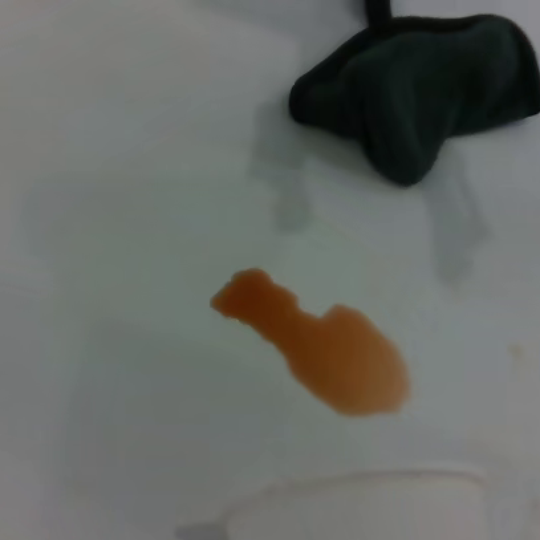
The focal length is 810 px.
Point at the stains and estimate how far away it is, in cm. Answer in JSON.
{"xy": [323, 348], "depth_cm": 30.5}
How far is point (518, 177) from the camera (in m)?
0.373
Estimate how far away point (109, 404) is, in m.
0.280
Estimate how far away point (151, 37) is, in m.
0.387
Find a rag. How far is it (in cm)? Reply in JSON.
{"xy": [422, 86], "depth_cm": 35.4}
